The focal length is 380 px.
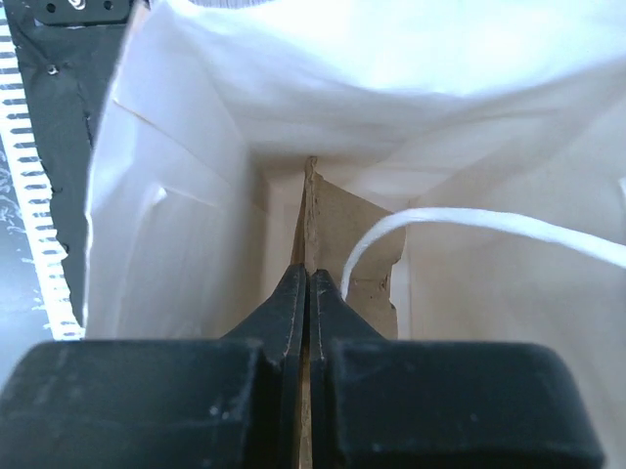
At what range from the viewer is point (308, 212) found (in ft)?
0.336

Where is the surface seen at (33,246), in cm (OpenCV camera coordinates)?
(-23.7, 1.1, 31.9)

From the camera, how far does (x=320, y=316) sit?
0.095 m

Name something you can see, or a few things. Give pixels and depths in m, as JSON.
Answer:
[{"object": "cardboard divider", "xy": [337, 225], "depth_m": 0.113}]

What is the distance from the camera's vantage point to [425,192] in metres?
0.211

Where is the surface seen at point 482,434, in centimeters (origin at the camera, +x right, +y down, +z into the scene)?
(1.3, 1.6, 3.0)

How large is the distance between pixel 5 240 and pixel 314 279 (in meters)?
0.321

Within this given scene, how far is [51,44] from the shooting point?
28.3cm

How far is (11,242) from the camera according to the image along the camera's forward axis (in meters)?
0.317

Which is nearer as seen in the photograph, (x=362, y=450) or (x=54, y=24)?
(x=362, y=450)

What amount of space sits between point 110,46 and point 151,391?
1.081ft

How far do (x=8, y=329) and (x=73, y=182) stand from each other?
0.493 feet

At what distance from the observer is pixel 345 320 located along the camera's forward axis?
0.092 m

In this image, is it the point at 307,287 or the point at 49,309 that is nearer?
the point at 307,287

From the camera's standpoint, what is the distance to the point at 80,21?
0.280 m

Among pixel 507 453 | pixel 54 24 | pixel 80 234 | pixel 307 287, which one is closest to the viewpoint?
pixel 507 453

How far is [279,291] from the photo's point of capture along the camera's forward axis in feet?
0.379

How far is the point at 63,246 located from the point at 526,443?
0.370 metres
